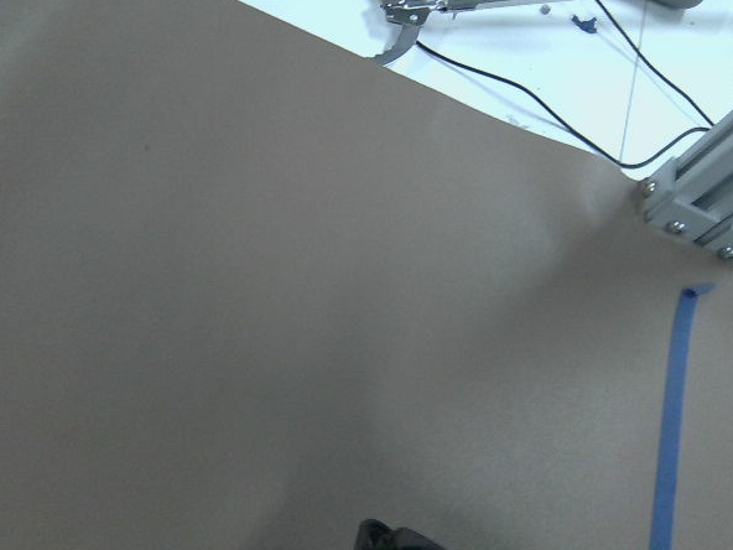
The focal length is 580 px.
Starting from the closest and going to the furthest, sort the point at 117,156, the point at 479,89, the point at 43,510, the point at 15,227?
the point at 43,510 → the point at 15,227 → the point at 117,156 → the point at 479,89

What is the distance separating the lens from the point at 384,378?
0.811 ft

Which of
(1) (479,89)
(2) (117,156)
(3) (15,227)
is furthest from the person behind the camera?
(1) (479,89)

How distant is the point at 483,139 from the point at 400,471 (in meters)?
0.19

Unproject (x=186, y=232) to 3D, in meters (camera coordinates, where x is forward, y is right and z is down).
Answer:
(0.256, -0.081, -0.019)

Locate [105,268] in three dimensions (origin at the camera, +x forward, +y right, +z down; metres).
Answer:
(0.240, -0.109, -0.003)

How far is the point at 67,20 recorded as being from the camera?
294 millimetres

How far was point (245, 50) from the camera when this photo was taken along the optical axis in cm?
31.4

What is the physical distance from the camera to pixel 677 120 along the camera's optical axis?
21.38 inches

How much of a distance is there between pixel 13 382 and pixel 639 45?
2.003ft

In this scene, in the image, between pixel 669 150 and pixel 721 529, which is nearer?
pixel 721 529

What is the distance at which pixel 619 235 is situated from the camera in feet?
1.03

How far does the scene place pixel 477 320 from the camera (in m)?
0.27

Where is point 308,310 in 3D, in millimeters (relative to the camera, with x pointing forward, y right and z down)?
(253, -25, 16)

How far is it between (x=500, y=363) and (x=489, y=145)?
0.13 m

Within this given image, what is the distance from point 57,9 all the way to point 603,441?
343 mm

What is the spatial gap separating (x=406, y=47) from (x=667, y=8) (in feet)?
1.13

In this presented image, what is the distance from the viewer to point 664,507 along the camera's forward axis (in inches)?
9.86

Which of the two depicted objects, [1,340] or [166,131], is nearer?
[1,340]

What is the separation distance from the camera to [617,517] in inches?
9.58

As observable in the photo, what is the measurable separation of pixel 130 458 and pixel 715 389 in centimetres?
26.8

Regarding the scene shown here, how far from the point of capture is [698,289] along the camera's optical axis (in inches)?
12.15

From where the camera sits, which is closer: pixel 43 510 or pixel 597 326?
pixel 43 510
